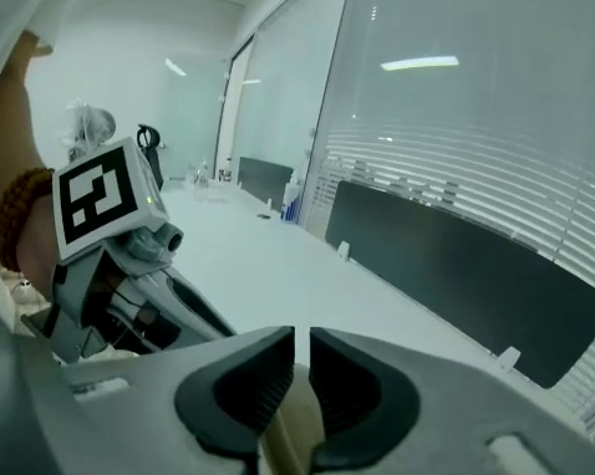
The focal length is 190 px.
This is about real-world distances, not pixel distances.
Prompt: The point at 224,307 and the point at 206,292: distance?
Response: 2.3 inches.

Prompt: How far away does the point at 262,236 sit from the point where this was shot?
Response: 27.2 inches.

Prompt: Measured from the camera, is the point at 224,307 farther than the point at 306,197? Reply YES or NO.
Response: NO.

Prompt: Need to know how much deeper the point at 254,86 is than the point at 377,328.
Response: 36.8 inches.

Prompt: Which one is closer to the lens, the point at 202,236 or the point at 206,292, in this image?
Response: The point at 206,292.

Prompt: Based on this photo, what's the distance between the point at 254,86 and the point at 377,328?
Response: 71.6 inches.

